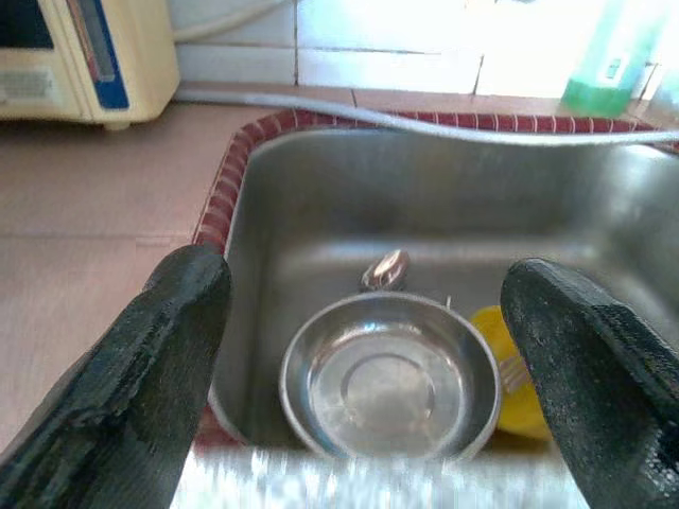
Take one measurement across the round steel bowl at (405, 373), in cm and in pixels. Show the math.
Actual size: about 16.7 cm
Endpoints: (281, 372), (498, 375)
Apparent size = sqrt((498 - 281)^2 + (375 - 372)^2) = 217 px
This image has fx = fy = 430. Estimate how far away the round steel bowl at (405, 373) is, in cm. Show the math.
Distance from the camera = focal length * actual size / apparent size = 430 * 16.7 / 217 = 33.1 cm
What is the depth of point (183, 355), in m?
0.073
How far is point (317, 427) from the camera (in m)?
0.318
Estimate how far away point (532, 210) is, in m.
0.453
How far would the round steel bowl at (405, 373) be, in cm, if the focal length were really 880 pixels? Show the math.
Distance from the camera = focal length * actual size / apparent size = 880 * 16.7 / 217 = 67.7 cm
